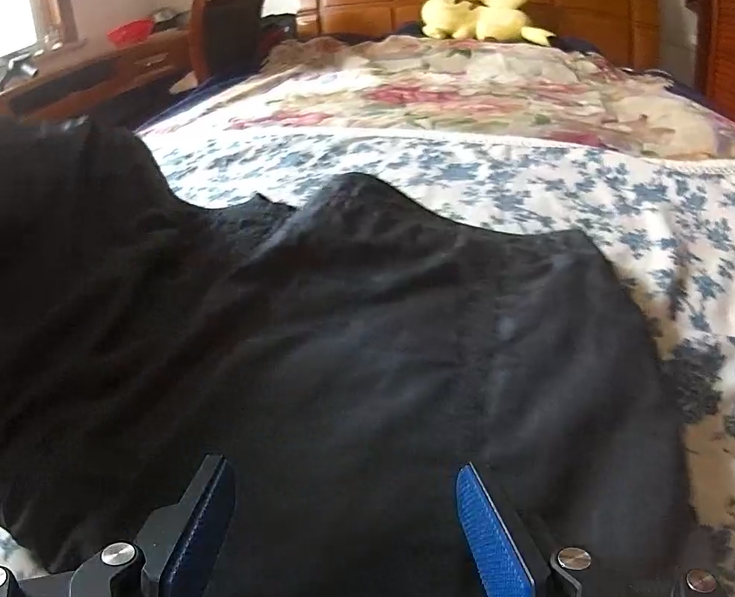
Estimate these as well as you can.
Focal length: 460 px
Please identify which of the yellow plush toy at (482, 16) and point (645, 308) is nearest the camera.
point (645, 308)

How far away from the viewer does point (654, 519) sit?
approx. 0.129 metres

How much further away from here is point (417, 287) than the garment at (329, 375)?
approx. 0.047 metres

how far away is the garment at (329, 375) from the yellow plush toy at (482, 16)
approx. 1.600 metres

